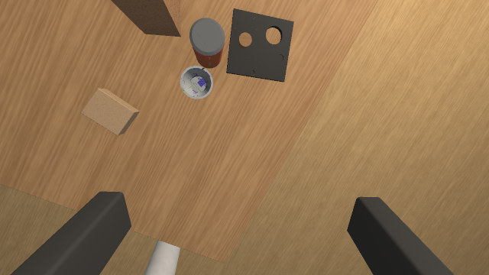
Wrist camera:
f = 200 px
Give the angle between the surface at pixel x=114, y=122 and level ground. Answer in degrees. 0
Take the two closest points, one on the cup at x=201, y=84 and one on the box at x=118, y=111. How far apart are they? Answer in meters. 0.106
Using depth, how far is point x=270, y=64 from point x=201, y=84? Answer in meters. 0.157
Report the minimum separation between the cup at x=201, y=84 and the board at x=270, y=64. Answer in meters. 0.042
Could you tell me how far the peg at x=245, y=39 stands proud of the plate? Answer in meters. 0.021
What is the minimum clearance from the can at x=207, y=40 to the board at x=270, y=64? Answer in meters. 0.014
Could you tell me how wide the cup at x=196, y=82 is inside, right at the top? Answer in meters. 0.055
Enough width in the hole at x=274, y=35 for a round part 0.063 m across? no
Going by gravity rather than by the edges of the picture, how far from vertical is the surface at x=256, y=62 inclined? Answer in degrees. 90
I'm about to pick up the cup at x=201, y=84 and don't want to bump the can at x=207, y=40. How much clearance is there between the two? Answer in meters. 0.006
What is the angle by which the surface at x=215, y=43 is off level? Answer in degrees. 1
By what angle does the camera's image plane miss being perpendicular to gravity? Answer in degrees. 14
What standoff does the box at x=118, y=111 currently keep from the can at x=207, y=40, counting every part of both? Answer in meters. 0.162
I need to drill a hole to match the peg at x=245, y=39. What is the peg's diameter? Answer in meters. 0.026
